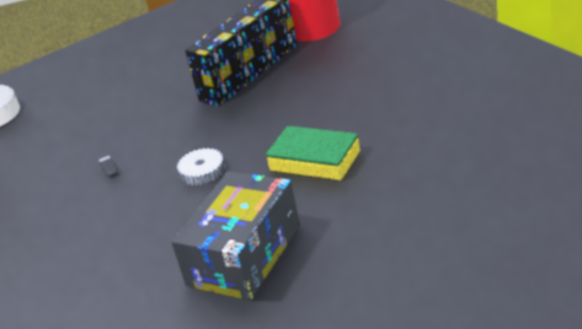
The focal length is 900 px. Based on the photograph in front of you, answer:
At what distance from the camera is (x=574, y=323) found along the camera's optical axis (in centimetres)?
82.8

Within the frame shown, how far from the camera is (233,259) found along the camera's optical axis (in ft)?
2.93

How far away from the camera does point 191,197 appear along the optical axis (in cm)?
108.8

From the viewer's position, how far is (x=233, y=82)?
1262 millimetres

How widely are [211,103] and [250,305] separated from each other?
0.42 m

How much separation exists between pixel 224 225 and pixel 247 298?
7.9cm

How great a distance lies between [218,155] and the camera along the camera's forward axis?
1124 millimetres

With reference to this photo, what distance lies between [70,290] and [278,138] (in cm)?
31.4

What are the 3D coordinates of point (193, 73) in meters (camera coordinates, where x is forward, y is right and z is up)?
(1.242, -0.135, 0.128)

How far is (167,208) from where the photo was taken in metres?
1.08

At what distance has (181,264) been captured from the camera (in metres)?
0.94

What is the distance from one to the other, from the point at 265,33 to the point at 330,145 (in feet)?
0.93

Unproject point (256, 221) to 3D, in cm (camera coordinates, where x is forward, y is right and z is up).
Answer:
(92.3, -3.6, -5.9)

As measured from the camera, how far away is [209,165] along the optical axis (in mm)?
1110

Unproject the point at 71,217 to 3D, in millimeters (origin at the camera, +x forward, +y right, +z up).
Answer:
(1095, -270, -66)

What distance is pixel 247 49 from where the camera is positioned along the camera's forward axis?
1270 mm
